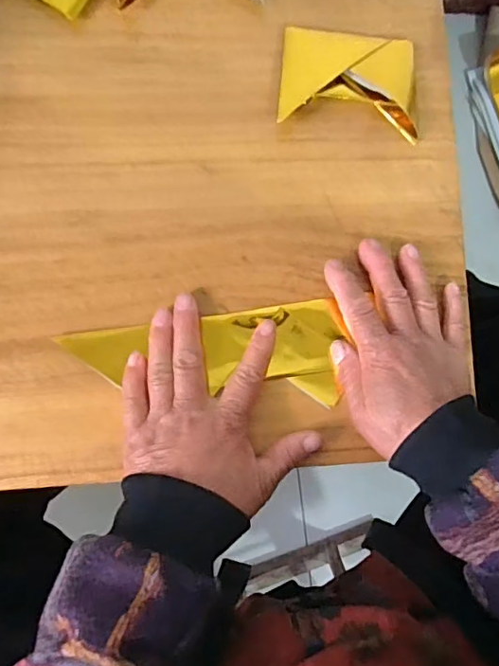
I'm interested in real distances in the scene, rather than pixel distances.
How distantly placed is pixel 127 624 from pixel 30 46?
1.268ft

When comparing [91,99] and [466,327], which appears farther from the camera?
[91,99]

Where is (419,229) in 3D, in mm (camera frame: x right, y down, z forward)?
(124, -73, 398)

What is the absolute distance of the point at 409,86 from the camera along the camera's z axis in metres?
0.414

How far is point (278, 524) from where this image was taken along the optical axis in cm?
81.6

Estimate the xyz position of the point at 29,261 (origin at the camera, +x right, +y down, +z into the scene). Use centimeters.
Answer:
(-14.4, -4.5, 39.9)

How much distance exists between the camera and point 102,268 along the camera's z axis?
0.400 m

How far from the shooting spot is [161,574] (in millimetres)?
286

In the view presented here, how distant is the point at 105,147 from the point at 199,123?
67 mm

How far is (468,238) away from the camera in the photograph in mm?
914

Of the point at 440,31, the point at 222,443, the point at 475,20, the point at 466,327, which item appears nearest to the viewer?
the point at 222,443

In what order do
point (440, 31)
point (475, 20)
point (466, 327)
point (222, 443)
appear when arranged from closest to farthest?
point (222, 443), point (466, 327), point (440, 31), point (475, 20)

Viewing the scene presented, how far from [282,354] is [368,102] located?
197mm

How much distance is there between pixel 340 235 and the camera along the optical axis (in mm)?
399

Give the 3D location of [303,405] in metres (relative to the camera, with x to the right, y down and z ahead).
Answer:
(0.039, 0.052, 0.381)

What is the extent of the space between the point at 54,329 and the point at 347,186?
22.4 centimetres

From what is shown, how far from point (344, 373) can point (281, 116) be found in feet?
0.610

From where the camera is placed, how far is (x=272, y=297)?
1.296 ft

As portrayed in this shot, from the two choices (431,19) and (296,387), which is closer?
(296,387)

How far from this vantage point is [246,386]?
36.7cm

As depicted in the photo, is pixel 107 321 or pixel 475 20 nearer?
pixel 107 321

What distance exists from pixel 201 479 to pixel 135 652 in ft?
0.317

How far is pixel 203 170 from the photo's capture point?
411mm
